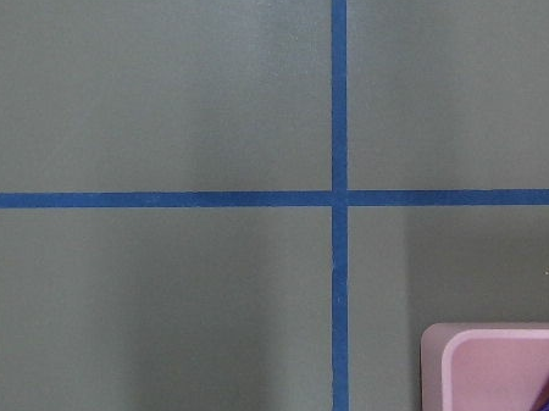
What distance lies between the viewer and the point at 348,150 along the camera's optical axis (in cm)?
36.2

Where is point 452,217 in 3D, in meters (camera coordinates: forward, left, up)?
(0.354, -0.112, -0.008)

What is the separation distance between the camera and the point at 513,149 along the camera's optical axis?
1.163 ft

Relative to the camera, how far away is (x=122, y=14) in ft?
1.250

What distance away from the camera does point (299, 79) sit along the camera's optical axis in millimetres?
368

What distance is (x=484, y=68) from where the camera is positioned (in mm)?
360

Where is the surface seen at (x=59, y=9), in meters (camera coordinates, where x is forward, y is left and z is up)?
(0.385, 0.146, 0.134)

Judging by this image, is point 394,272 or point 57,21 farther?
point 57,21

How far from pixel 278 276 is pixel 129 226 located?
10.2 cm

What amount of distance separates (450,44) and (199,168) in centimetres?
18.1

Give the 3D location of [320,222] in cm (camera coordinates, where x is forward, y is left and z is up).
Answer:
(36.0, -2.9, -1.1)

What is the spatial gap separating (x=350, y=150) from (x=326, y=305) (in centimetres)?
10.0

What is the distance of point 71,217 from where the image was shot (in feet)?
1.221

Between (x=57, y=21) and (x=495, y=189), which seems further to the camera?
(x=57, y=21)

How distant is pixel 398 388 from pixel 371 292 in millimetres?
61

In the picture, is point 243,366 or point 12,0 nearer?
point 243,366

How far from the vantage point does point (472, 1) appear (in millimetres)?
364

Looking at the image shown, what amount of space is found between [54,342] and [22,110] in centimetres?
15.5

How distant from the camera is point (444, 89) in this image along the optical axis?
1.184 ft

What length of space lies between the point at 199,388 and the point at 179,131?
166mm

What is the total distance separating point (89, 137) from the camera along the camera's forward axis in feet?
1.233
